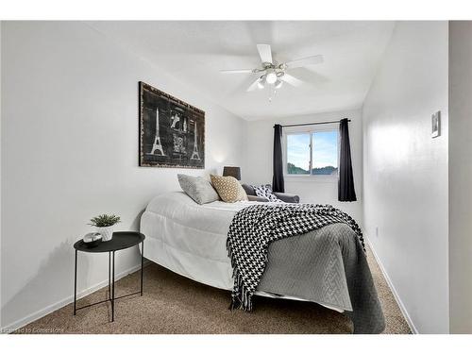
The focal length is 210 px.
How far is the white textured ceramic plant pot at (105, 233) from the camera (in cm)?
162.1
